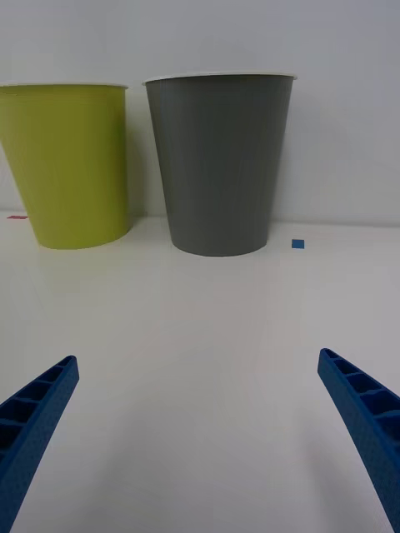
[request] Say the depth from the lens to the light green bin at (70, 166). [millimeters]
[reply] Approximately 453 millimeters.
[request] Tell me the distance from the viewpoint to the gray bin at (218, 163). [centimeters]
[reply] Approximately 40 centimeters.
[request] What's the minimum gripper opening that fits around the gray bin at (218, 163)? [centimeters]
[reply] Approximately 16 centimeters.
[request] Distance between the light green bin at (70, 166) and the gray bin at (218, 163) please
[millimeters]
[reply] Approximately 210 millimeters.
